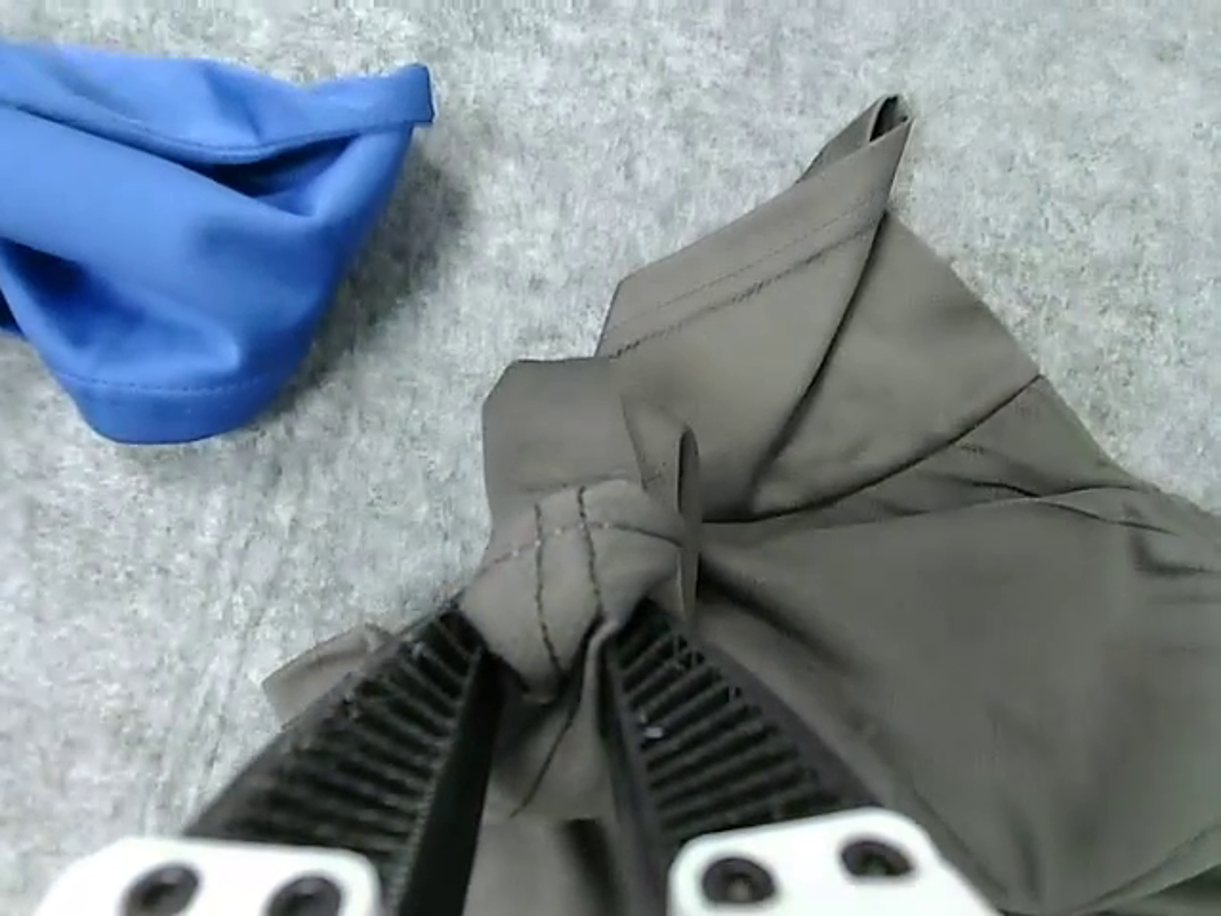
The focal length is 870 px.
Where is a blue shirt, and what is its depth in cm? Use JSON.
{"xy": [182, 218], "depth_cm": 17.9}
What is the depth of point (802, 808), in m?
0.083
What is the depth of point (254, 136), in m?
0.196
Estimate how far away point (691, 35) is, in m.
0.240
